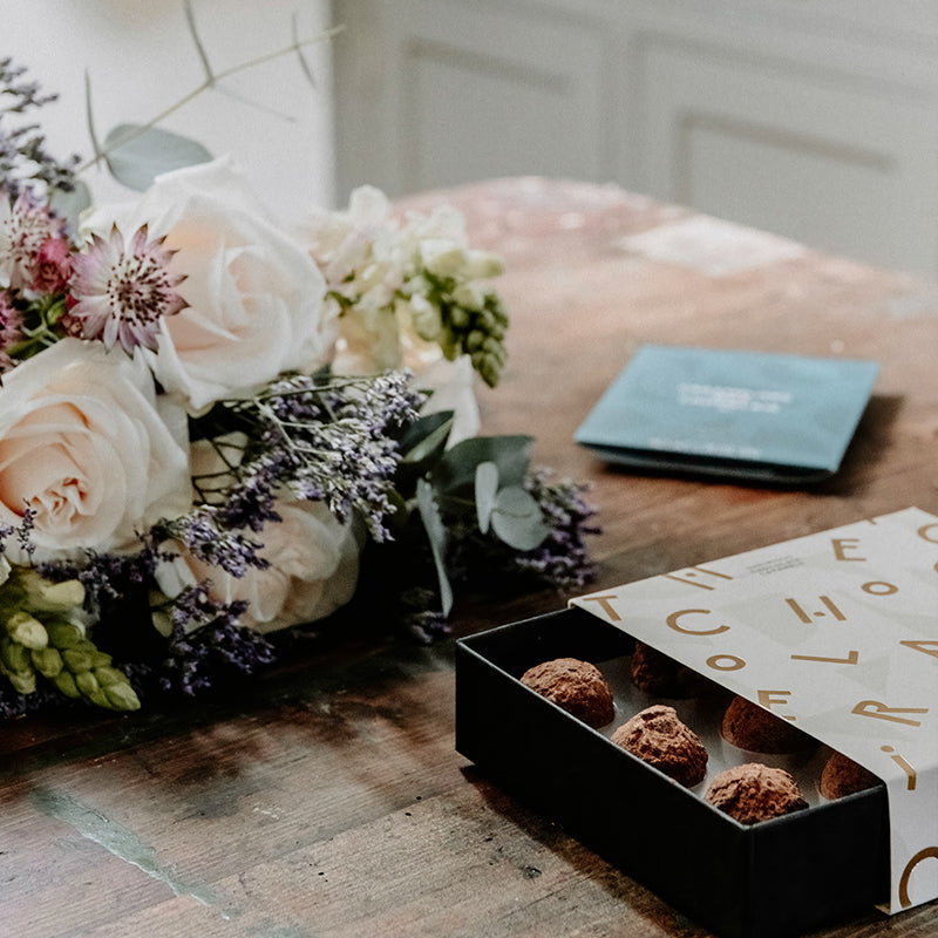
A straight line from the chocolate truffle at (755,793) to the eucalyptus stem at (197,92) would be three hundred twenty-four millimetres long.
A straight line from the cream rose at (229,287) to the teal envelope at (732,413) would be two hundred ninety millimetres long.
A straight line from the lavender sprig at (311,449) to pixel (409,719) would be ninety-one millimetres long.
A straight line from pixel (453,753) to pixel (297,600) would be eighty-six millimetres long.
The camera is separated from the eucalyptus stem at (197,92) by seven hundred seventy-two millimetres.
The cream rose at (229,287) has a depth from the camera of seven hundred ten millimetres.
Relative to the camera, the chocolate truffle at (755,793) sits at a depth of six hundred two millimetres.
